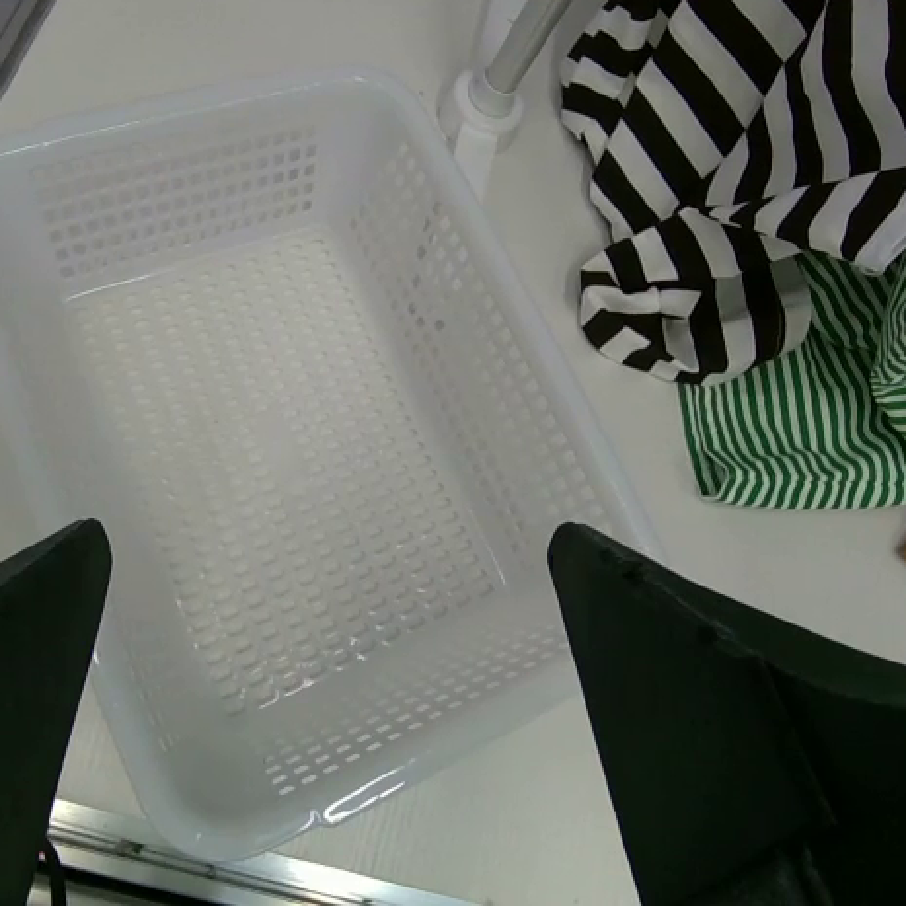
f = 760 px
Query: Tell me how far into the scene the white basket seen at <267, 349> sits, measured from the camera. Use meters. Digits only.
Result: 0.475
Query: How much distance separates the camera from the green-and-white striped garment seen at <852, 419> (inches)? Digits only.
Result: 19.4
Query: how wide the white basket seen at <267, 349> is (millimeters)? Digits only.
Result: 261
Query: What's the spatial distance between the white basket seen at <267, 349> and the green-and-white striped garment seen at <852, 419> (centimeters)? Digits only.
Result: 38.3
